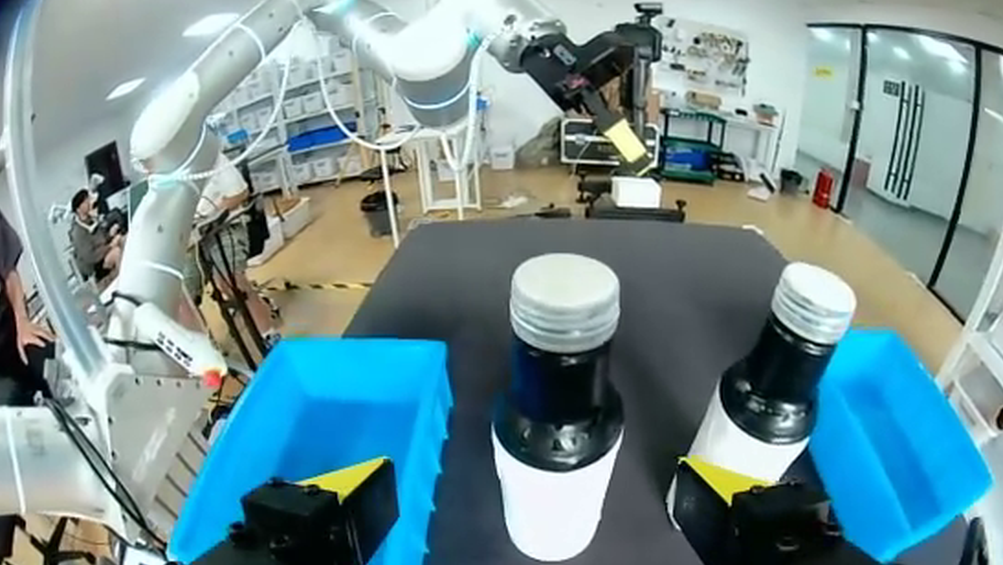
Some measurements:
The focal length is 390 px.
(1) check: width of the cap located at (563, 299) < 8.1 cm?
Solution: yep
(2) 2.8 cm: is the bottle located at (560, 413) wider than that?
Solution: yep
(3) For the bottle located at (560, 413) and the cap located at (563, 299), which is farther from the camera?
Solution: bottle
